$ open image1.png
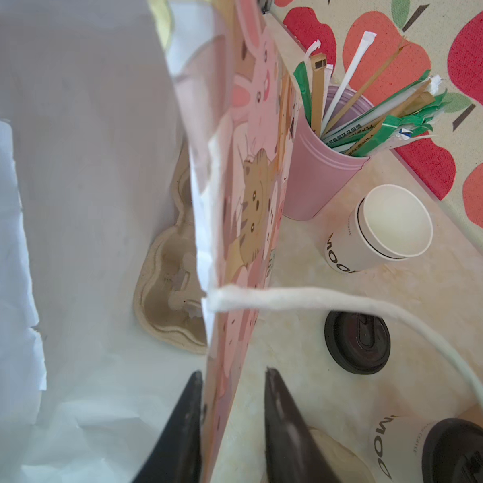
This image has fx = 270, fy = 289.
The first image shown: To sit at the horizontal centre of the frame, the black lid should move left.
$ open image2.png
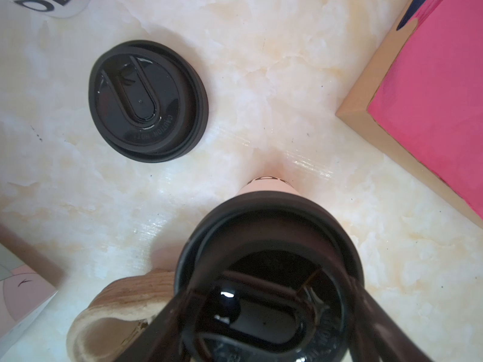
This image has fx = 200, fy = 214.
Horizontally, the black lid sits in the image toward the left.
